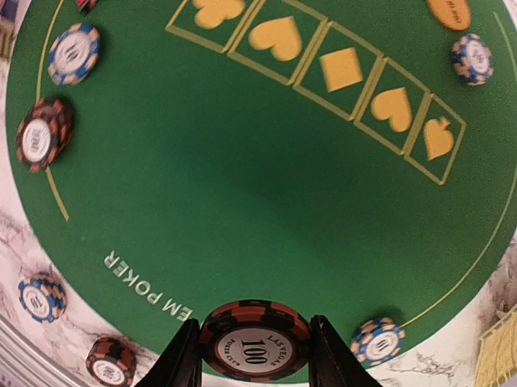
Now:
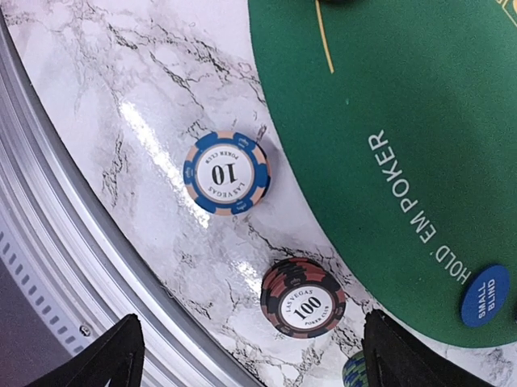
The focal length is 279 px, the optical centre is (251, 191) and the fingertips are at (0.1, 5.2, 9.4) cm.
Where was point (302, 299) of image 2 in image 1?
[102, 367]
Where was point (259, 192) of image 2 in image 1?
[54, 310]
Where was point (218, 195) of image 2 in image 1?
[39, 314]
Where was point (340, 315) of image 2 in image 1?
[130, 376]
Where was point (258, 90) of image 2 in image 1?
[38, 241]
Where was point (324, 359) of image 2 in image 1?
out of view
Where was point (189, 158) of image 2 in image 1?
[19, 295]
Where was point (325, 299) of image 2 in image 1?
[115, 367]
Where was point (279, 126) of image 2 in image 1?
[55, 264]
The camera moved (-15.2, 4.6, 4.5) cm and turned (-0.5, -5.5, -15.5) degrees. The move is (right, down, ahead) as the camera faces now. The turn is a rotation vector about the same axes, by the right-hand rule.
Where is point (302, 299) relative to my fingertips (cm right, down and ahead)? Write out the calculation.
Same point in image 1: (102, 367)
Lens distortion: too large to triangulate
Estimated depth ≈ 12.7 cm
Right of the camera ≈ 2.4 cm
Down from the camera ≈ 5.2 cm
Offset = (right, down, depth) - fingertips = (2.4, 5.2, 12.7) - (0.1, 5.2, 9.4) = (2.3, 0.0, 3.3) cm
Would closing now pinch that exact spot? no
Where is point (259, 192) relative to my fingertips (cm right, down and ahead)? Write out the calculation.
Same point in image 1: (54, 310)
Lens distortion: too large to triangulate
Estimated depth ≈ 12.8 cm
Right of the camera = (x - centre x) · depth / focal length = (259 - 251) · 12.8 / 279 = 0.4 cm
Down from the camera = (y - centre y) · depth / focal length = (192 - 191) · 12.8 / 279 = 0.0 cm
Offset = (right, down, depth) - fingertips = (0.4, 0.0, 12.8) - (0.1, 5.2, 9.4) = (0.3, -5.2, 3.4) cm
Would closing now pinch that exact spot? no
